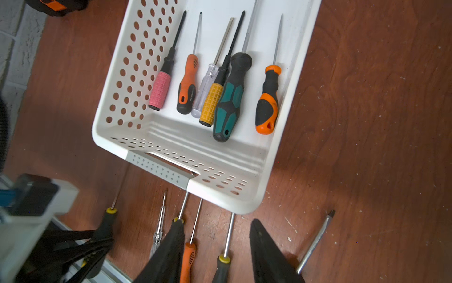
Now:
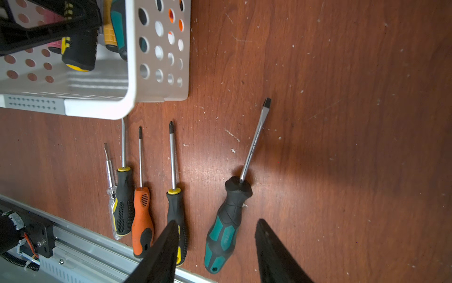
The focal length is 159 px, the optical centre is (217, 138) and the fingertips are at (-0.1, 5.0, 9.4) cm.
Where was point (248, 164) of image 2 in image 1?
[306, 259]
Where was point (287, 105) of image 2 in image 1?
[346, 217]
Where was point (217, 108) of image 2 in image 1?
[282, 198]
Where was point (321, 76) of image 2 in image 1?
[379, 205]
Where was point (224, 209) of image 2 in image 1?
out of view
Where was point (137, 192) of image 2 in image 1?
[187, 248]
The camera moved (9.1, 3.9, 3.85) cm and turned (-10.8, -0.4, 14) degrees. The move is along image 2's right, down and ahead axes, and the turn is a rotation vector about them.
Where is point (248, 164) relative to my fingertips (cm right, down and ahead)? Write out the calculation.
In image 1: (306, 259)
Lens distortion: small
Without the rotation = (306, 259) rotated by (10.8, 0.4, -14) degrees = (319, 196)
Shift in x = 319 − 248 = 71 px
Pixels from centre = 319 − 217 = 102 px
Depth = (focal length × move right − pixels from centre × move ahead) / shift = (159 × 9.1 − 102 × 3.85) / 71 = (1446.9 − 392.7) / 71 = 1054.2 / 71 = 14.8 cm
Right of the camera = (x − centre x) × depth / focal length = (248 − 217) × 14.8 / 159 = 2.9 cm
Down from the camera = (y − centre y) × depth / focal length = (164 − 138) × 14.8 / 159 = 2.4 cm
Offset = (right, down, depth) − fingertips = (2.9, 2.4, 14.8) − (-0.1, 5.0, 9.4) = (3.0, -2.6, 5.4) cm
Between the fingers? no
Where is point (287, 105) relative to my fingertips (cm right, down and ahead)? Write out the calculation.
In image 1: (346, 217)
Lens distortion: small
Without the rotation = (346, 217) rotated by (10.8, 0.4, -14) degrees = (352, 152)
Shift in x = 352 − 287 = 65 px
Pixels from centre = 352 − 217 = 135 px
Depth = (focal length × move right − pixels from centre × move ahead) / shift = (159 × 9.1 − 135 × 3.85) / 65 = (1446.9 − 519.75) / 65 = 927.15 / 65 = 14.3 cm
Right of the camera ≈ 6.3 cm
Down from the camera ≈ -2.8 cm
Offset = (right, down, depth) − fingertips = (6.3, -2.8, 14.3) − (-0.1, 5.0, 9.4) = (6.4, -7.8, 4.9) cm
Between the fingers? no
